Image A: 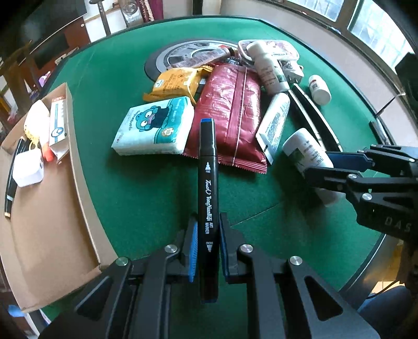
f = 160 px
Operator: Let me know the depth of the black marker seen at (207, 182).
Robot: 118 millimeters
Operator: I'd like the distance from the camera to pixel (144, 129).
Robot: 136 millimeters
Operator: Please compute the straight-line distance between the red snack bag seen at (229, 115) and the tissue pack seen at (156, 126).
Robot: 72 millimeters
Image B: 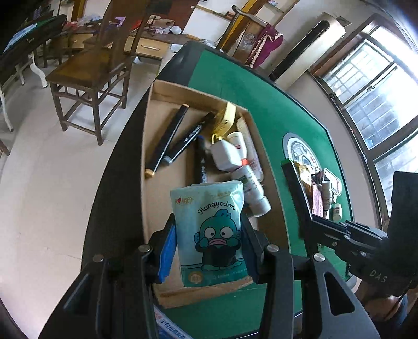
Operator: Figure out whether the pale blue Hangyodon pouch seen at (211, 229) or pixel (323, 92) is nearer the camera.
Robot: The pale blue Hangyodon pouch seen at (211, 229)
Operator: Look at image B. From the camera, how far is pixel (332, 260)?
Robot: 321 millimeters
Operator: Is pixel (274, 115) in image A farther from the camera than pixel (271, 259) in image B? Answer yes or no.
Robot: Yes
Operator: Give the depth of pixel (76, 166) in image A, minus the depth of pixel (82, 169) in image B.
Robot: -629 millimeters
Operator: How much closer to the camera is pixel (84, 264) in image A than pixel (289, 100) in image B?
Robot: 516 millimeters
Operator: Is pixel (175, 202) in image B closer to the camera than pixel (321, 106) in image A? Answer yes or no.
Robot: Yes
